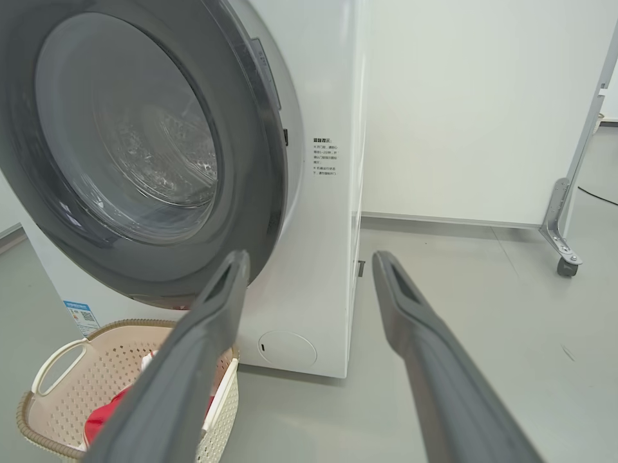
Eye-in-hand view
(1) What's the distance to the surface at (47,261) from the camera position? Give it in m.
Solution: Approx. 0.555m.
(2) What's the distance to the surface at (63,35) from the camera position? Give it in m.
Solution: Approx. 0.362m.
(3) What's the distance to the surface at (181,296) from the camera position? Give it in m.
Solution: Approx. 0.446m.
